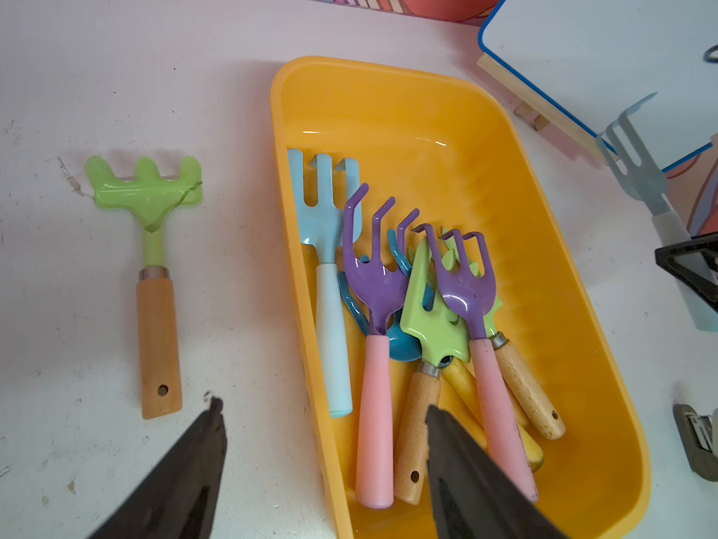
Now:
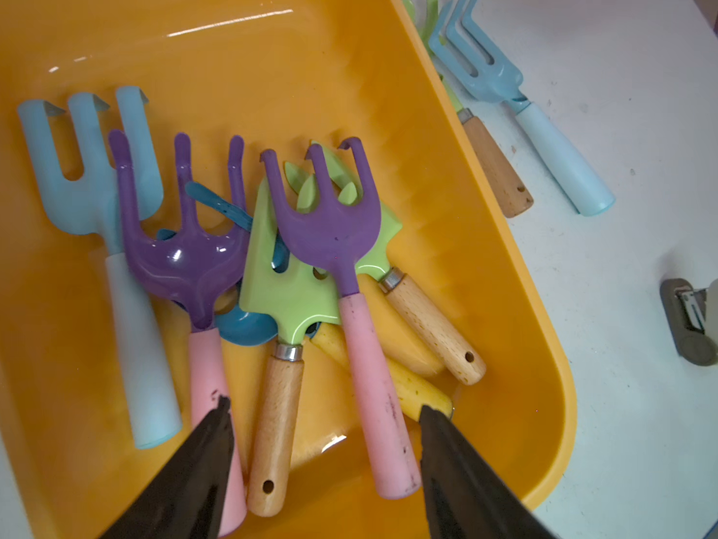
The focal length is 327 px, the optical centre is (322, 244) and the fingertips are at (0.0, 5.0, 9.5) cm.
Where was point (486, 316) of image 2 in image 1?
[567, 384]
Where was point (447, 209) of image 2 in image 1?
[537, 297]
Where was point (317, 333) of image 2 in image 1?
[451, 363]
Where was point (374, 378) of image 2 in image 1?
[503, 403]
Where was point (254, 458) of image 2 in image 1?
[402, 450]
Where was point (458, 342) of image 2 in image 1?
[546, 401]
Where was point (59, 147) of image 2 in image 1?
[304, 182]
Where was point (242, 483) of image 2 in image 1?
[392, 468]
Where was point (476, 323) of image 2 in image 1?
[557, 390]
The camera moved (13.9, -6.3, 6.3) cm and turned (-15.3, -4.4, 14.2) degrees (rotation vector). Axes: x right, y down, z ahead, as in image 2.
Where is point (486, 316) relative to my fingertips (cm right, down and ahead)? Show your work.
In image 1: (567, 384)
Lens distortion: small
Corrected for the turn = (567, 384) rotated by (15.3, 4.4, -14.2) degrees = (611, 229)
Shift in x = 611 - 486 = 125 px
Pixels from centre = 611 - 322 = 289 px
Depth = (focal length * move right - pixels from centre * move ahead) / shift = (327 * 13.9 - 289 * 6.3) / 125 = (4545.3 - 1820.7) / 125 = 2724.6 / 125 = 21.8 cm
Right of the camera ≈ 10.9 cm
Down from the camera ≈ 4.5 cm
Offset = (right, down, depth) - fingertips = (10.9, 4.5, 21.8) - (0.0, 5.0, 9.5) = (10.9, -0.5, 12.3) cm
Would the fingertips close on that exact spot? no
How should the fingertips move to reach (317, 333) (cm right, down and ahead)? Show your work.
In image 1: (451, 363)
Lens distortion: small
Corrected for the turn = (451, 363) rotated by (15.3, 4.4, -14.2) degrees = (489, 237)
Shift in x = 489 - 317 = 172 px
Pixels from centre = 489 - 322 = 167 px
Depth = (focal length * move right - pixels from centre * move ahead) / shift = (327 * 13.9 - 167 * 6.3) / 172 = (4545.3 - 1052.1) / 172 = 3493.2 / 172 = 20.3 cm
Right of the camera ≈ -0.3 cm
Down from the camera ≈ 5.2 cm
Offset = (right, down, depth) - fingertips = (-0.3, 5.2, 20.3) - (0.0, 5.0, 9.5) = (-0.3, 0.2, 10.8) cm
Would the fingertips close on that exact spot? no
